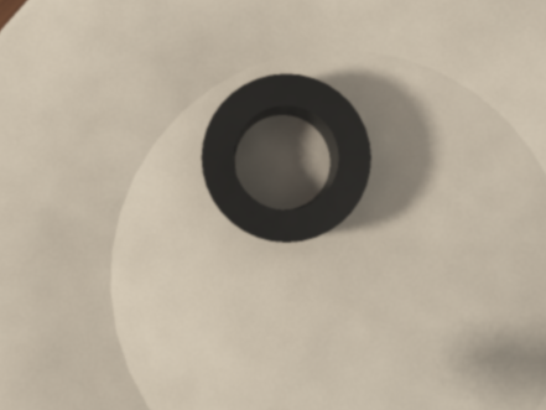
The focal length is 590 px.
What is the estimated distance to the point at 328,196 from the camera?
0.592 feet

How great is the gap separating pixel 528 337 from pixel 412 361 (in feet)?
0.126

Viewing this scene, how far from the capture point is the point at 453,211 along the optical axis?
0.660 feet

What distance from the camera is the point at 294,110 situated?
188 mm

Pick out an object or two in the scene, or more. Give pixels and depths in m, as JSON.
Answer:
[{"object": "plate", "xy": [349, 326], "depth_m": 0.200}]

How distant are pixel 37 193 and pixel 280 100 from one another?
8.4 centimetres

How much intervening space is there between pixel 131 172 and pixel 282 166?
0.168ft

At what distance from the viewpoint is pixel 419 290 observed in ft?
0.658

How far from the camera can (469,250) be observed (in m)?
0.201

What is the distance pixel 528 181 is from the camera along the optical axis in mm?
202

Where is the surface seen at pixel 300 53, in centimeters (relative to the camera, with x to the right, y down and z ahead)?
(0.9, -5.1, 19.9)

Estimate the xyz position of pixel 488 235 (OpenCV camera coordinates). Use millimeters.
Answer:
(71, 10, 202)

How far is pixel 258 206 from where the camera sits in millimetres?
179

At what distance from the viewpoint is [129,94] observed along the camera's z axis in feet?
0.630
